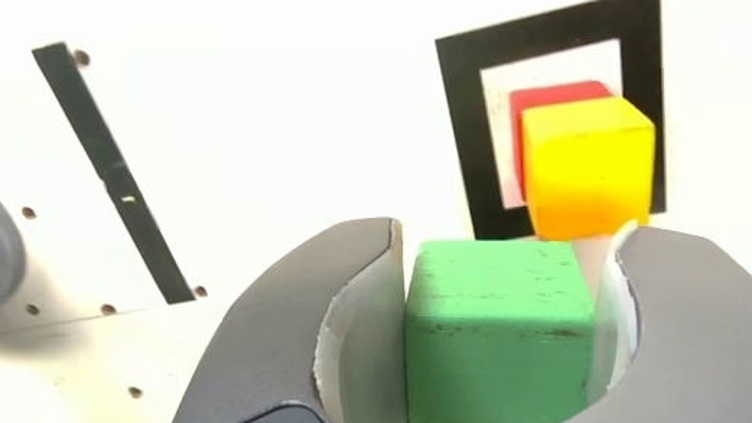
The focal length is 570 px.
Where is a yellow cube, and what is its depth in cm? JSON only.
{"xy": [588, 149], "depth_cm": 19.2}
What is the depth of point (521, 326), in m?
0.105
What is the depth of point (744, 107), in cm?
25.6
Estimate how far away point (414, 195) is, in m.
0.291
